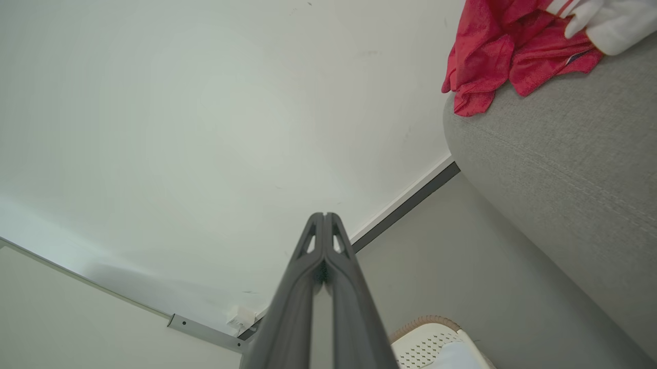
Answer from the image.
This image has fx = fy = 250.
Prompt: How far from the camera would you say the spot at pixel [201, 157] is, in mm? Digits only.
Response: 696

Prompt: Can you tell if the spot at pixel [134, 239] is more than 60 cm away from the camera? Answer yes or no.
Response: yes

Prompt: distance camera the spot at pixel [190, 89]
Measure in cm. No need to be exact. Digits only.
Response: 60

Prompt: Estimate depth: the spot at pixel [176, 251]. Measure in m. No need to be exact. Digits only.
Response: 0.88

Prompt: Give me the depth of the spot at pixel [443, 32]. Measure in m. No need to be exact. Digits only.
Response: 0.56

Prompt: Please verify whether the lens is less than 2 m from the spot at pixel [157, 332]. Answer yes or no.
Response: yes

